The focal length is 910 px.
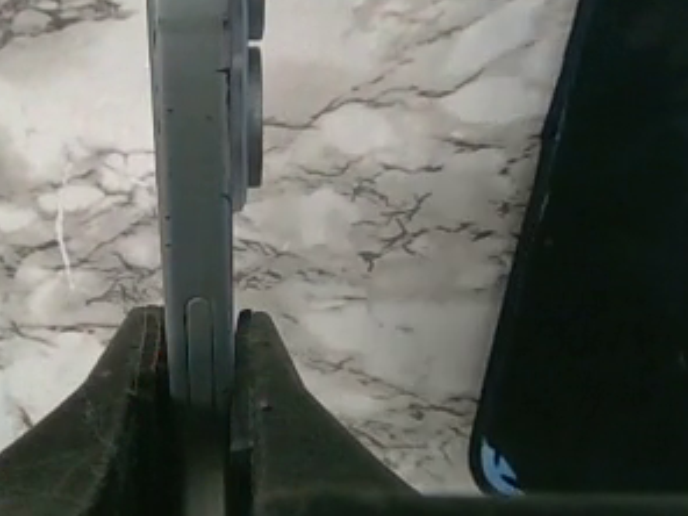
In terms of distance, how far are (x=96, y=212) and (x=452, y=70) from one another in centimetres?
11.7

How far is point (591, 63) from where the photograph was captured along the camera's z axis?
223mm

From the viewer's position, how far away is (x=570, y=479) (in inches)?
9.09

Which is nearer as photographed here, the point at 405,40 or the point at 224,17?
the point at 224,17

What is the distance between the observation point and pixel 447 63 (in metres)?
0.24

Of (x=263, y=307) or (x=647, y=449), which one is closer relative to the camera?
(x=647, y=449)

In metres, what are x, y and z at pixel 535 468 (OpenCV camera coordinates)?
(0.047, 0.052, 0.233)

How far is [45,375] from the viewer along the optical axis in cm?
28.8

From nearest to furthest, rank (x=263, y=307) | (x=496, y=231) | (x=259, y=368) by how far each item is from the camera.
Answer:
(x=259, y=368) → (x=496, y=231) → (x=263, y=307)

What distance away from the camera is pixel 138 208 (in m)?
0.27

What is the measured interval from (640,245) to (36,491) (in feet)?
0.58

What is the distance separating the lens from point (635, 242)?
0.22 metres

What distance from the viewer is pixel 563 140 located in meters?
0.23

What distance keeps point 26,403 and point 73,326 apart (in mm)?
32

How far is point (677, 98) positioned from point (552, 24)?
3.7 centimetres

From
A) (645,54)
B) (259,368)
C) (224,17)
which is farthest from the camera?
(645,54)

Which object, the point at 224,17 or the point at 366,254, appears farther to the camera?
the point at 366,254

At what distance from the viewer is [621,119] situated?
0.22 m

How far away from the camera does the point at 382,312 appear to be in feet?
0.83

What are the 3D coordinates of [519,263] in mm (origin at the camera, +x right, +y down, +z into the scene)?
(43, 1, 232)

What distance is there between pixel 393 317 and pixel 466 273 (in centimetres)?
2.3

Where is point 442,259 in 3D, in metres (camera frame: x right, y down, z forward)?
(0.026, 0.000, 0.246)

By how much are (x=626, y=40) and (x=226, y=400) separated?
15.2cm
